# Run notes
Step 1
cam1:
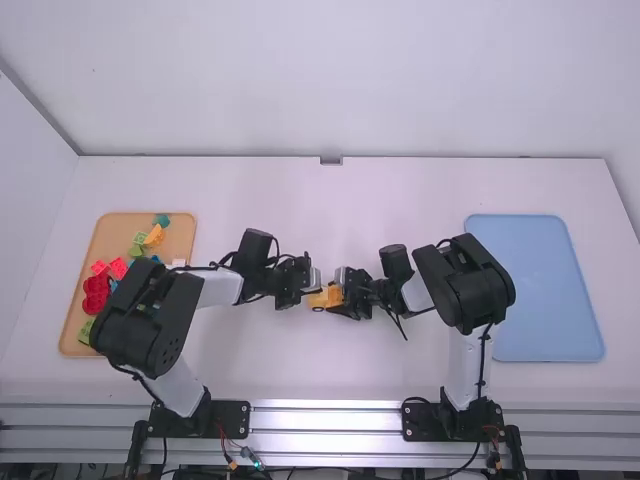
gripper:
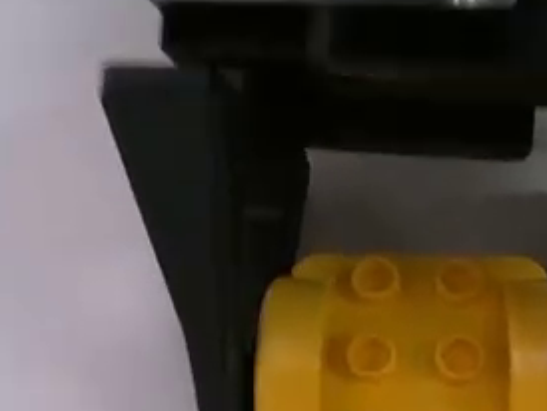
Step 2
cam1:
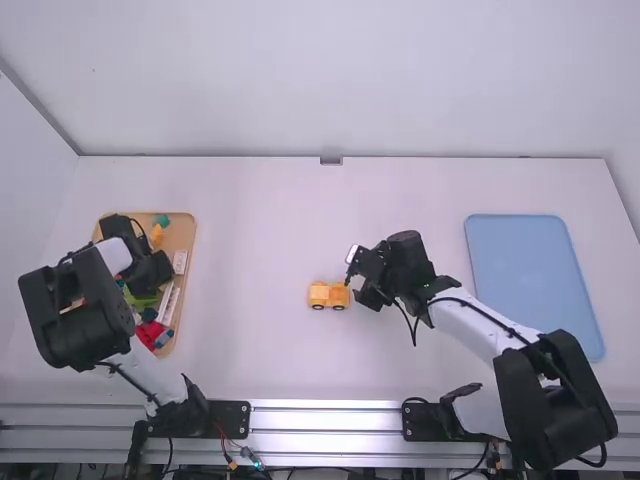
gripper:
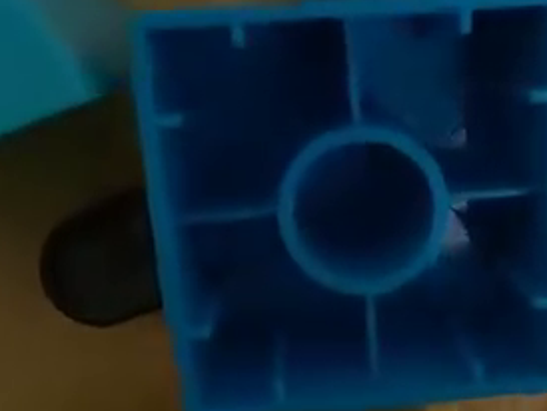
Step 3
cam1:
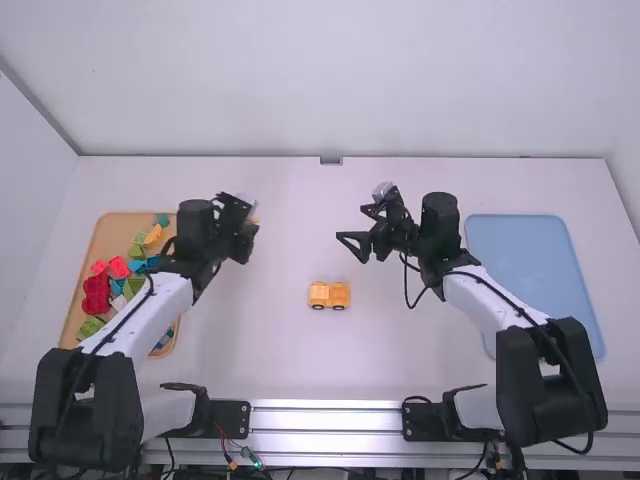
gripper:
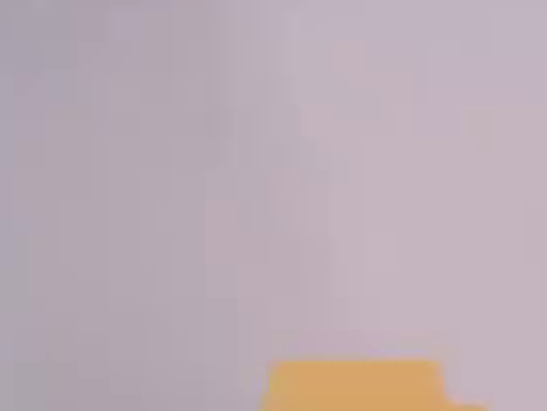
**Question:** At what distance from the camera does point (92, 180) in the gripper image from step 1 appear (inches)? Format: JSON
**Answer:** {"value_in": 8.2}

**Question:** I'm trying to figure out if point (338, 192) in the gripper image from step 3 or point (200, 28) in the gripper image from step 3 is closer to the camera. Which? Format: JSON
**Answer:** {"value": "point (338, 192) in the gripper image from step 3"}

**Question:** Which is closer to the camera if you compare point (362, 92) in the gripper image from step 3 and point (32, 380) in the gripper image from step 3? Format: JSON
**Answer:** {"value": "point (32, 380) in the gripper image from step 3"}

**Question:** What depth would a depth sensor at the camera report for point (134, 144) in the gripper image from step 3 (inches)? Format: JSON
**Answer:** {"value_in": 12.8}

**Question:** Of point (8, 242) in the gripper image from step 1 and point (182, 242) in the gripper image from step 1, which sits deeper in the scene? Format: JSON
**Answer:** {"value": "point (8, 242) in the gripper image from step 1"}

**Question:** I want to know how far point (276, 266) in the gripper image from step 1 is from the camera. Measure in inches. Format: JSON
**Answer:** {"value_in": 6.3}

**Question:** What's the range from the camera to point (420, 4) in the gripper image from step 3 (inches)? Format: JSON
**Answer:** {"value_in": 13.6}

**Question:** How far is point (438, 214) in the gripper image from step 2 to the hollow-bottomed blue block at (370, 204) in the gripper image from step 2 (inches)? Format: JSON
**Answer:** {"value_in": 0.3}

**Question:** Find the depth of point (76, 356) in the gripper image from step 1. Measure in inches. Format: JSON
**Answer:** {"value_in": 7.0}

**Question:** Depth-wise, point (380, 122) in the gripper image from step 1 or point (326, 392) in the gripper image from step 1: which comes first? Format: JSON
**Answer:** {"value": "point (326, 392) in the gripper image from step 1"}

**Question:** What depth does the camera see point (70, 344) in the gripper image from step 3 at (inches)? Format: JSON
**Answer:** {"value_in": 11.2}

